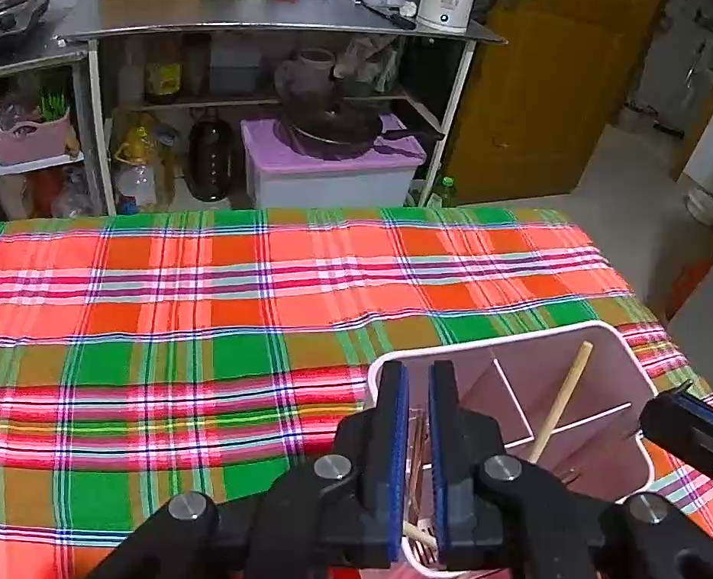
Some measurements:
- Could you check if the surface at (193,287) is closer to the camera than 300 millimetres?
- no
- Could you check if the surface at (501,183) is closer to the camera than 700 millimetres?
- no
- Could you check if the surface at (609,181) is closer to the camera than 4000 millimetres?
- yes
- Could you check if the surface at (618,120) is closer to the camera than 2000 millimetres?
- no
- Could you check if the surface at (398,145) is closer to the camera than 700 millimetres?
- no
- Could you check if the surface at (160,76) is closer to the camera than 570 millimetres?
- no
